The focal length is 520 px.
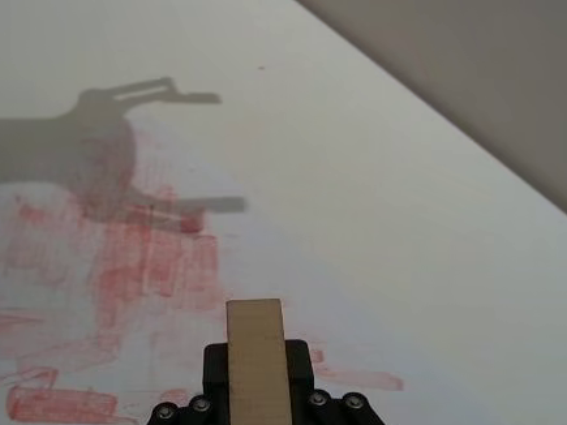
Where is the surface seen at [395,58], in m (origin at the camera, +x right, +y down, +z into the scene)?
(0.088, -0.122, 0.417)

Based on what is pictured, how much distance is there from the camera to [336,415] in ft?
0.458

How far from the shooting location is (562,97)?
1.102 feet

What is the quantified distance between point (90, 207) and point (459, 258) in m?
0.202

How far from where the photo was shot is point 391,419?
23.1cm

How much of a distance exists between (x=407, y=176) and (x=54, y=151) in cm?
20.8

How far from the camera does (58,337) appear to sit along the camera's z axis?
8.68 inches

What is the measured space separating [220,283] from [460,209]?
0.155 meters

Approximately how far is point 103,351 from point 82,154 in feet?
0.389

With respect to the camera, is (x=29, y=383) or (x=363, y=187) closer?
(x=29, y=383)

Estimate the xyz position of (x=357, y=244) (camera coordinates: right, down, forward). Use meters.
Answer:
(0.040, 0.018, 0.282)

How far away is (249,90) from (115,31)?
4.11 inches

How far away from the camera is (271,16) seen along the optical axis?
39.2 centimetres

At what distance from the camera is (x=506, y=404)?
0.247 meters

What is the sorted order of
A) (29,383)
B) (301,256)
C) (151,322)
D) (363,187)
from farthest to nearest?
(363,187)
(301,256)
(151,322)
(29,383)

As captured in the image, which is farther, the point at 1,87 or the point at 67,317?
the point at 1,87

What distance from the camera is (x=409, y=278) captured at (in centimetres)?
27.7

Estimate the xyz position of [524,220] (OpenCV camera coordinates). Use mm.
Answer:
(145, 5, 321)

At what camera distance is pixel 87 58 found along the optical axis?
0.330 metres

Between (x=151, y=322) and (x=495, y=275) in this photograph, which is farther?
(x=495, y=275)

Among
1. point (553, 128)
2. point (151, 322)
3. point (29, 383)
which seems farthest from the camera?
point (553, 128)

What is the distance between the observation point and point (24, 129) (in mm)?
286

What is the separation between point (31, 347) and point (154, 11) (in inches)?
10.10
